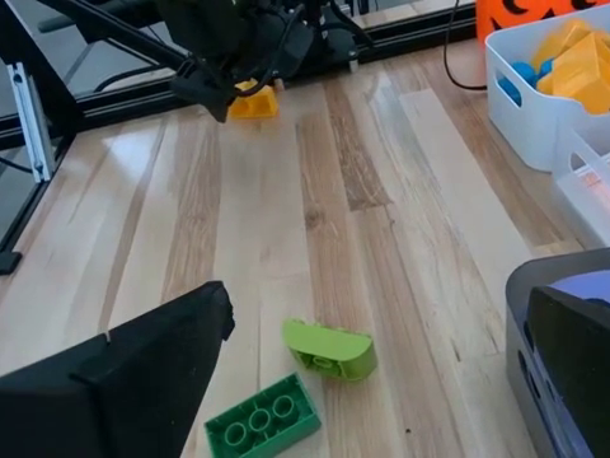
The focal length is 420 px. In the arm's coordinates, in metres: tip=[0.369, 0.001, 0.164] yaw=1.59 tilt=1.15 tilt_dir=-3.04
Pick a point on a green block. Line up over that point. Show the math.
Green block: at (333, 351)
Spot straight below the gripper: below the image
Offset right in the image ≈ -0.042 m
Offset up in the image ≈ 0.069 m
Image right, in the arm's axes = (cos(yaw), sin(yaw)) = (cos(1.59), sin(1.59)) = (-0.019, 1.000)
Image up, in the arm's axes = (-sin(yaw), cos(yaw)) = (-1.000, -0.019)
Move = offset right * image right + offset up * image up = -0.042 * (-0.019, 1.000) + 0.069 * (-1.000, -0.019) = (-0.068, -0.043) m
Goal = tip + move = (0.369, 0.001) + (-0.068, -0.043) = (0.301, -0.042) m
Distance to move = sqrt((-0.068)^2 + (-0.043)^2) = 0.080 m
Lined up before the move (within 0.02 m)? 0.080 >= 0.02, so no
